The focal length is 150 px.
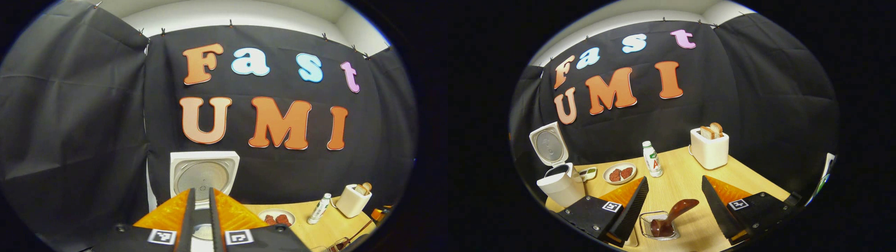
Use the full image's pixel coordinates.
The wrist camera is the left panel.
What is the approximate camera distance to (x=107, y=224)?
17.17 inches

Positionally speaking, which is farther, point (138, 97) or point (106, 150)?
point (138, 97)

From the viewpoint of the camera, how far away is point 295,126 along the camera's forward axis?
790 millimetres

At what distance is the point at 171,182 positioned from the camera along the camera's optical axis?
39.7cm

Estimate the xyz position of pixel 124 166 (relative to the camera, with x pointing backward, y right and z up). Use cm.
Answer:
(-70.6, -60.3, -28.7)

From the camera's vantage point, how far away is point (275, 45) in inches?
32.37

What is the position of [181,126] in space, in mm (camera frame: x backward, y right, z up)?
(-929, -281, -3)

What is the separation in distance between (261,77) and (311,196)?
958 millimetres

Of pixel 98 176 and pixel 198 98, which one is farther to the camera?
pixel 198 98

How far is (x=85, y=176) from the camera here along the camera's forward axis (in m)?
0.41

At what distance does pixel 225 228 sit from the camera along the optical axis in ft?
0.23

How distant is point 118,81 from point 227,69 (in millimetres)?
705

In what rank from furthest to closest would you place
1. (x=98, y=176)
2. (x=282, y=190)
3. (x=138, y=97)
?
1. (x=138, y=97)
2. (x=282, y=190)
3. (x=98, y=176)

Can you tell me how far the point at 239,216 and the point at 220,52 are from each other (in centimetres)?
101.6

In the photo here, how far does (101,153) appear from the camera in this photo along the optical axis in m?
0.55

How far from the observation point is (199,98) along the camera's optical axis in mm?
885

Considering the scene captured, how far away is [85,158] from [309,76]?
4.588 ft
